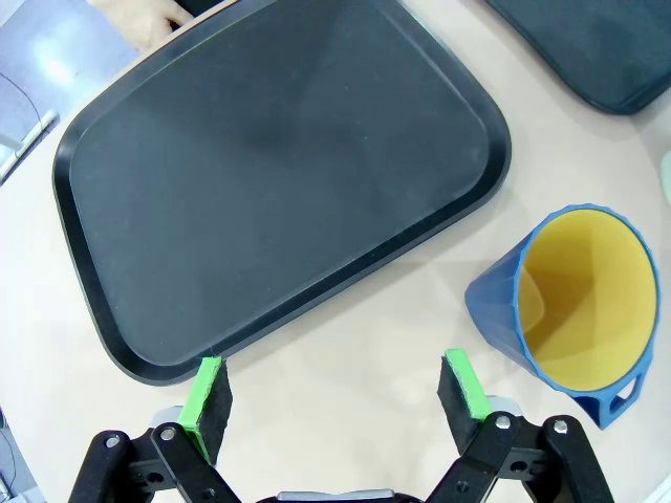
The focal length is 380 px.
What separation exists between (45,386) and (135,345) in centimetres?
12.9

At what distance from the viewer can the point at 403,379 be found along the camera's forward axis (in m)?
0.242

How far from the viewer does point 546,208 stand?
245 millimetres

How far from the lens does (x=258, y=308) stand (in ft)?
0.829

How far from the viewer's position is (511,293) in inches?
5.19

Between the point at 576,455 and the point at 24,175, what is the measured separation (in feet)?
1.548

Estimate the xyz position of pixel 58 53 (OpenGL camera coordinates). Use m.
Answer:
(-1.480, 1.092, -1.420)

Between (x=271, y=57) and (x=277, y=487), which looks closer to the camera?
(x=277, y=487)

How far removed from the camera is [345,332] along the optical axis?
25.0cm

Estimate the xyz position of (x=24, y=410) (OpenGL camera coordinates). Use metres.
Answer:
(-0.312, -0.153, -0.266)

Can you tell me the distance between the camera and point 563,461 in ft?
0.235

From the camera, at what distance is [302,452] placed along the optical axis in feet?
0.795

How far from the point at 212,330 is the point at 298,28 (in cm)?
25.1

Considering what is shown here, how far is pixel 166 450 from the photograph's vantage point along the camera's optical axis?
3.23 inches

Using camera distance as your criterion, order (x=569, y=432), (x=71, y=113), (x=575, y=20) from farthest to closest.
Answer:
(x=71, y=113) → (x=575, y=20) → (x=569, y=432)

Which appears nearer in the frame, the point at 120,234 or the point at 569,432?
the point at 569,432

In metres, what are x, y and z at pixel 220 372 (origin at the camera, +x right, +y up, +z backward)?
(-0.040, -0.040, -0.126)

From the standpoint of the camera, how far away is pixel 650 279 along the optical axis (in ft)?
0.414

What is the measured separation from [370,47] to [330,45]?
0.105ft

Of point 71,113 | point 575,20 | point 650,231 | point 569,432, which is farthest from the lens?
point 71,113

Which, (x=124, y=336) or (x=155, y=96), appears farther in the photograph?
(x=155, y=96)

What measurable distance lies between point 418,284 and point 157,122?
0.806ft

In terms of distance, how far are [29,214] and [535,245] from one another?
1.413 ft
